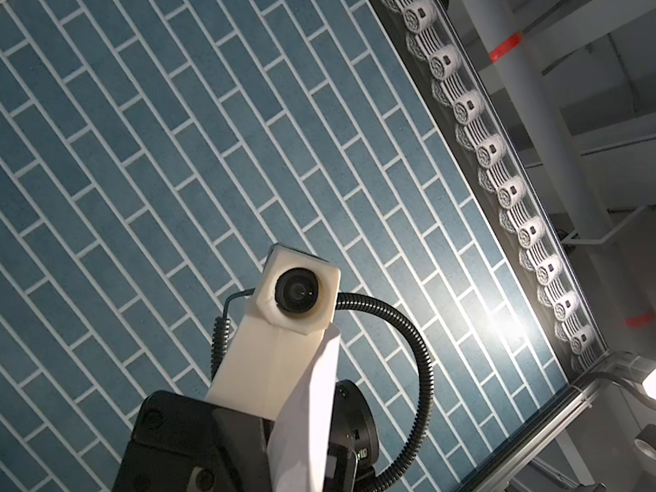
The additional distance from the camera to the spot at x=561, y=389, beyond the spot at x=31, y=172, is 9.2 inches.
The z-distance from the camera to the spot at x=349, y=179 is 26.9 inches.
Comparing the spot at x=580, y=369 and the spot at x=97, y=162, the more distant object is the spot at x=580, y=369.
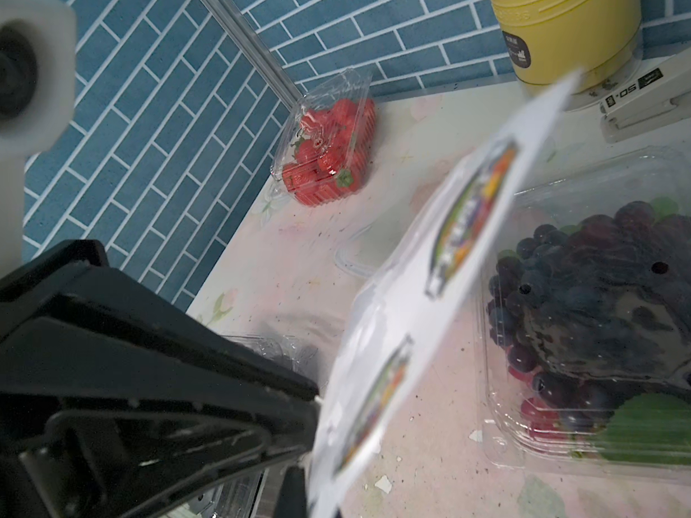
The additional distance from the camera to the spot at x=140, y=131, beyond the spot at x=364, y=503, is 11.6 inches.
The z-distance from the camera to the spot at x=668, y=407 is 8.7 inches.
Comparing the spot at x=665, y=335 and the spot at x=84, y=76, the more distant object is the spot at x=84, y=76.
